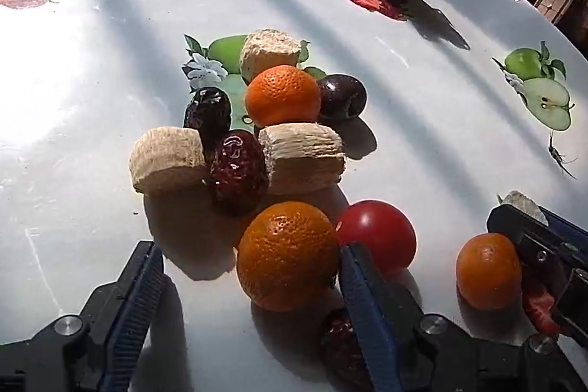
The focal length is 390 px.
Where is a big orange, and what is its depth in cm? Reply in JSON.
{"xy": [288, 256], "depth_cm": 10.4}
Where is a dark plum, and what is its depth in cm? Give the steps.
Position in the image: (341, 96)
Edge pixels: (340, 73), (343, 122)
Apparent size = √((343 - 340)² + (122 - 73)²) = 49 px
Actual size ≈ 2.3 cm
Distance from the camera = focal length · actual size / apparent size = 390 · 2.3 / 49 = 18.3 cm
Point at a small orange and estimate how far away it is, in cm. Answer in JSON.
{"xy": [489, 271], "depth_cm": 12.5}
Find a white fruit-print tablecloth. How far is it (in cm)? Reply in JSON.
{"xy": [15, 115], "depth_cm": 14.6}
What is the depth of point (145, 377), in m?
0.10
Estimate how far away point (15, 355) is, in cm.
6.8
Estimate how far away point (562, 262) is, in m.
0.10
